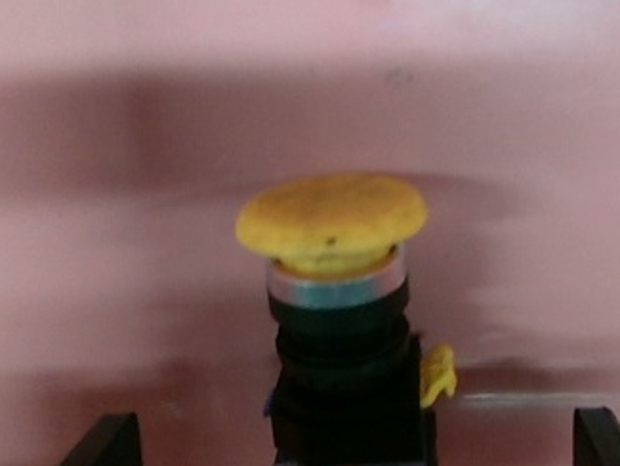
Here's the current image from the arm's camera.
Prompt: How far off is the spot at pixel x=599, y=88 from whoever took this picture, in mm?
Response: About 155 millimetres

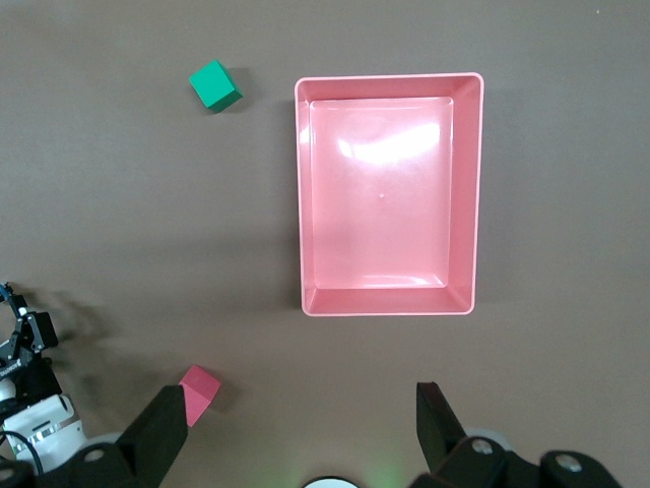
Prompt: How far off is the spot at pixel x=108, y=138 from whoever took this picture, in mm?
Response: About 621 millimetres

